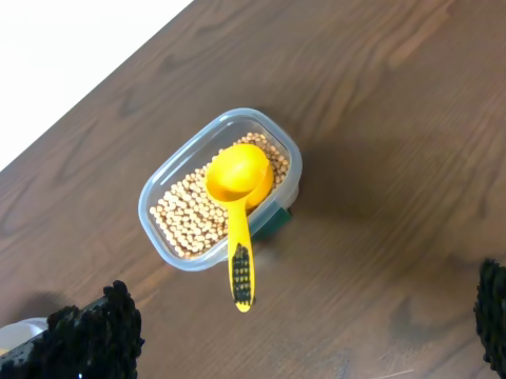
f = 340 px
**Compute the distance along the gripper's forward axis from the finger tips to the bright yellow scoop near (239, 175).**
approx. 23.7 centimeters

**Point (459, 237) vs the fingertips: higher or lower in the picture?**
higher

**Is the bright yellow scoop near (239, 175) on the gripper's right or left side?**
left

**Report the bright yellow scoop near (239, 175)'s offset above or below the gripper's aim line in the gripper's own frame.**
5.7 centimeters down

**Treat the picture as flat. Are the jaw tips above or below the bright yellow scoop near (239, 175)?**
below

